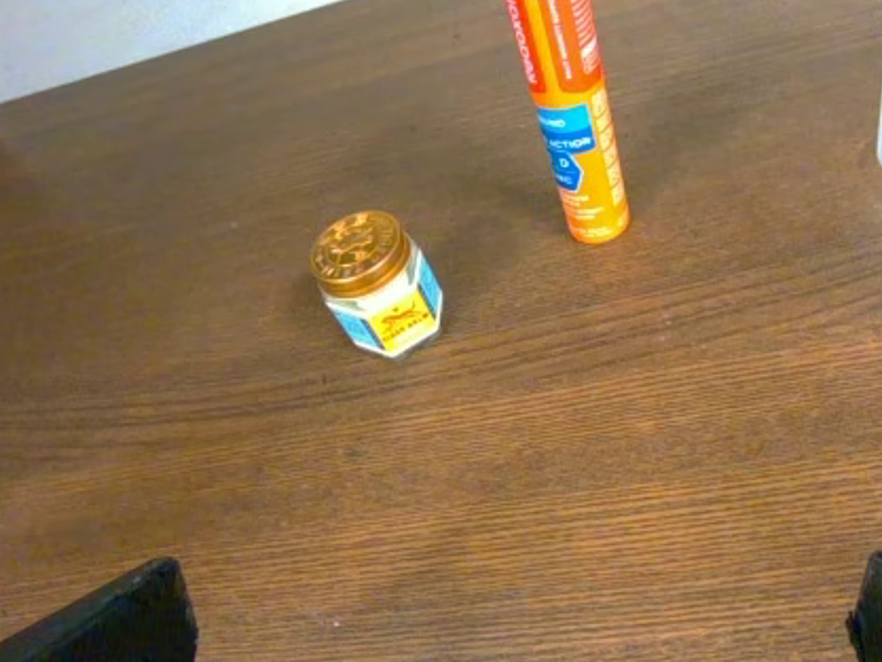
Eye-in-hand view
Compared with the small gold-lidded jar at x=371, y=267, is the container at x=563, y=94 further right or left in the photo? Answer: right
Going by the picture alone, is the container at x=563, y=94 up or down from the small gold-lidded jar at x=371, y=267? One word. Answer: up
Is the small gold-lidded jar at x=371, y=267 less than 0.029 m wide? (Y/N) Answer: N.
